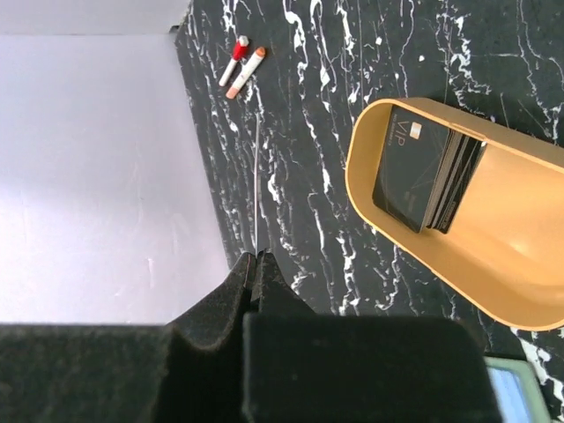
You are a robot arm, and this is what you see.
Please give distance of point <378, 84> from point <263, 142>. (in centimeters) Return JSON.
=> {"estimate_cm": 22.8}
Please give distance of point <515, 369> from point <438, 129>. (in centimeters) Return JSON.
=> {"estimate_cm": 18.1}
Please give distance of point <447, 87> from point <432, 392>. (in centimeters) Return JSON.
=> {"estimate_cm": 29.3}
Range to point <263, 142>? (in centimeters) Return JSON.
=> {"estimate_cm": 53.6}
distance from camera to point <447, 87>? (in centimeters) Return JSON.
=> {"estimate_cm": 28.1}
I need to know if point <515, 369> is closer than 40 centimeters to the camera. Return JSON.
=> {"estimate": true}
